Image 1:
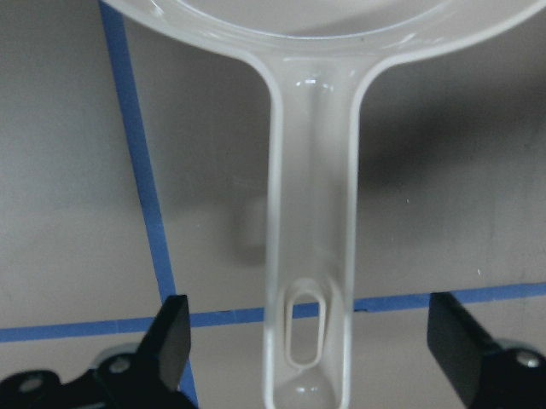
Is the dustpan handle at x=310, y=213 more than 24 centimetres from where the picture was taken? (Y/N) N.
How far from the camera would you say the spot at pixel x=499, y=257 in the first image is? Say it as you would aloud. Twenty-three centimetres.
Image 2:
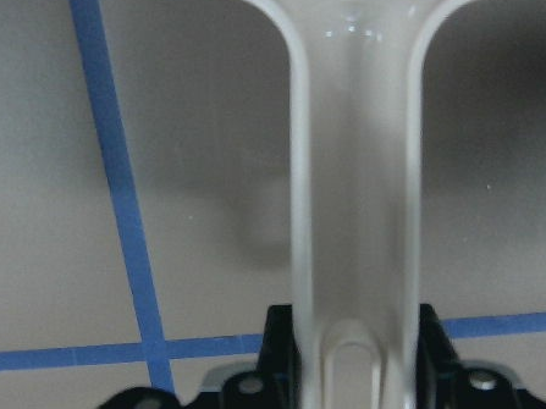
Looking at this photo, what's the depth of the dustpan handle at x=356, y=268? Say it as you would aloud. Fifteen centimetres.
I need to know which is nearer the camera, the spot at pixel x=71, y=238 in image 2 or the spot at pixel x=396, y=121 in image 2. The spot at pixel x=396, y=121 in image 2.
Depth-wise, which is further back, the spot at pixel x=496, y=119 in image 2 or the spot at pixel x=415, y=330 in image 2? The spot at pixel x=496, y=119 in image 2.
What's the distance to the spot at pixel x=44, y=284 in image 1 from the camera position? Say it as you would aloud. Twenty-three centimetres.
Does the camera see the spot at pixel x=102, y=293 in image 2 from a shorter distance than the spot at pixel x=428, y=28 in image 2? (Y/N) N.
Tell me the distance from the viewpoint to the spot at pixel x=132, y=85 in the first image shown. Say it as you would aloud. Twenty centimetres.
